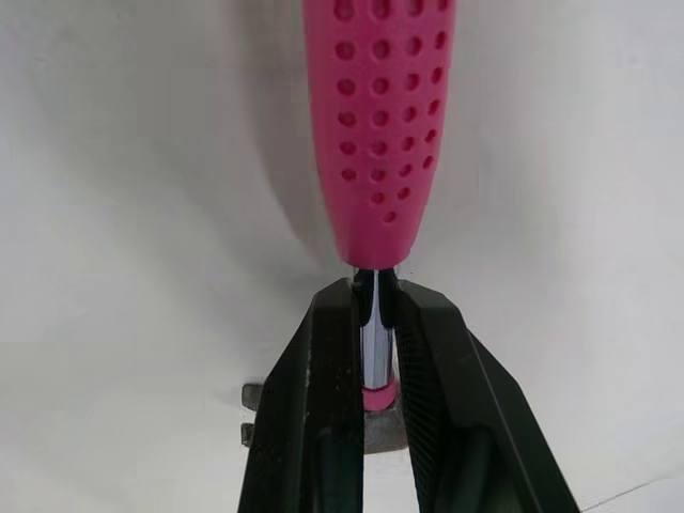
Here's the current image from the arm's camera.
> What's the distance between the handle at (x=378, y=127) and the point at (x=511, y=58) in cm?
4 cm
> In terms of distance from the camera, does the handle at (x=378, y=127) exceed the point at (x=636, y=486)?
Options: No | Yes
No
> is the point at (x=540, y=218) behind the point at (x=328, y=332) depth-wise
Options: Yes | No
Yes
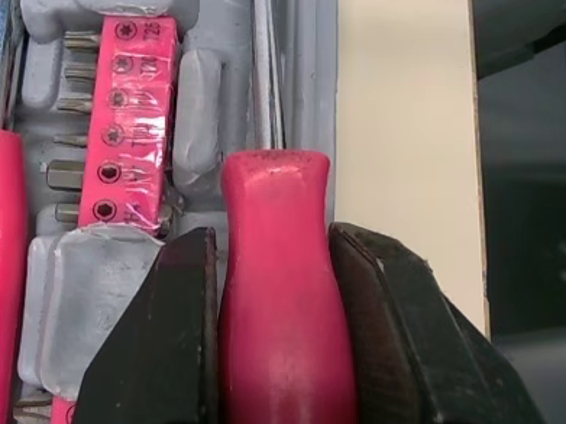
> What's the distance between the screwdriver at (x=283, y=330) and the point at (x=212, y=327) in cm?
1 cm
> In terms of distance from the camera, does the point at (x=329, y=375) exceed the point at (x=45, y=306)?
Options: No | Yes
No
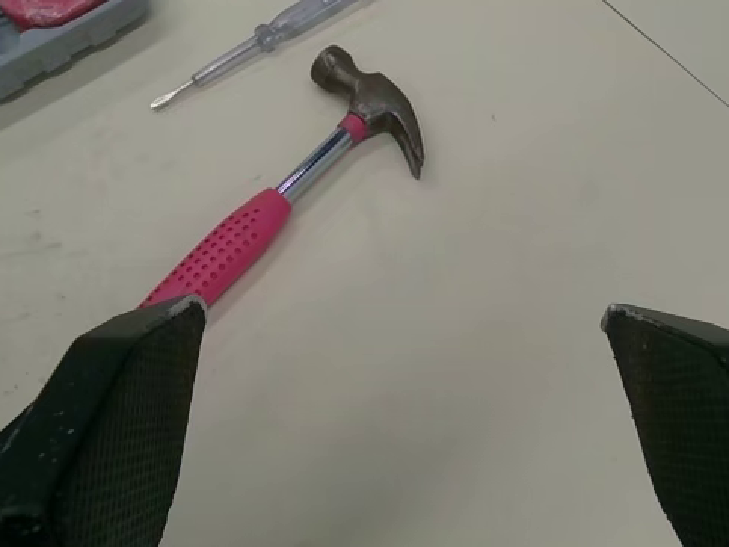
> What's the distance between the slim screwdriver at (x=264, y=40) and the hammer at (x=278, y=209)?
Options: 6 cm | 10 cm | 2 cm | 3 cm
10 cm
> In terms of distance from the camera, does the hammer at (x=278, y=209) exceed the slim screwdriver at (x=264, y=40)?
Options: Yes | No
No
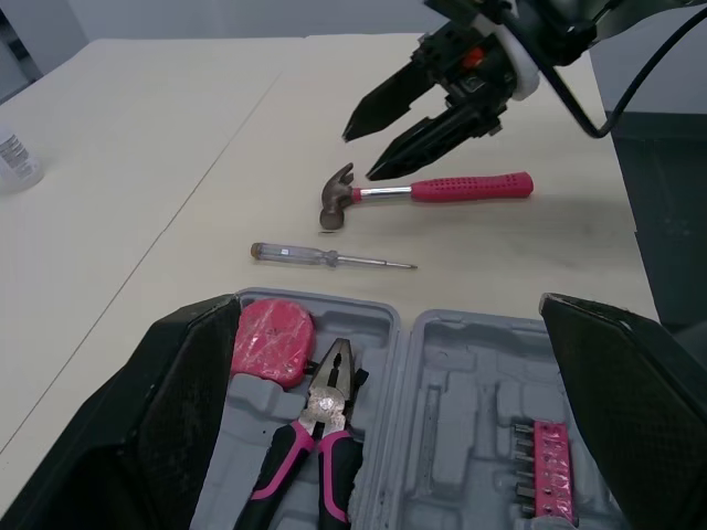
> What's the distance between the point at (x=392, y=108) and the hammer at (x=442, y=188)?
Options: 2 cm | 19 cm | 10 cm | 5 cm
10 cm
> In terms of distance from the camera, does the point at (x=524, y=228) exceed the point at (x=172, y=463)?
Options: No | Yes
Yes
